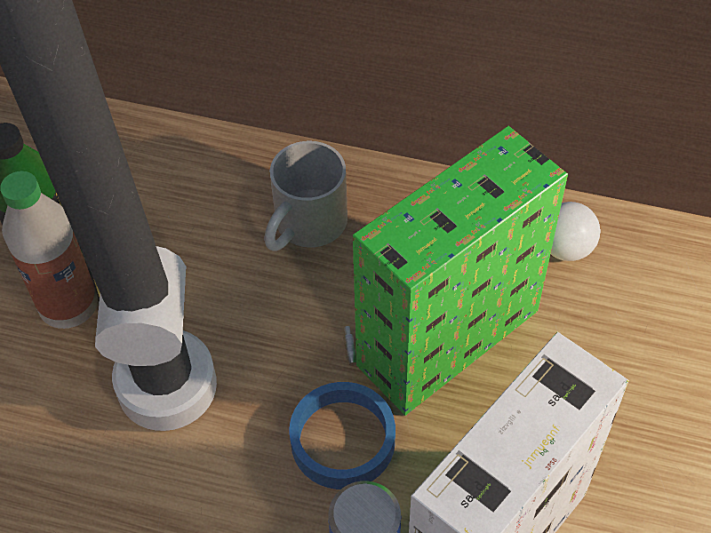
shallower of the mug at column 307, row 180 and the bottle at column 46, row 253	bottle
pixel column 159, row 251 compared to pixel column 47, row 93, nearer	pixel column 47, row 93
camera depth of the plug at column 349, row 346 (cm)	106
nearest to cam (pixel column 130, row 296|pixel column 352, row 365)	pixel column 130, row 296
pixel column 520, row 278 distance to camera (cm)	100
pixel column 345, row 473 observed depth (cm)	97
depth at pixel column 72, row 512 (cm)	98
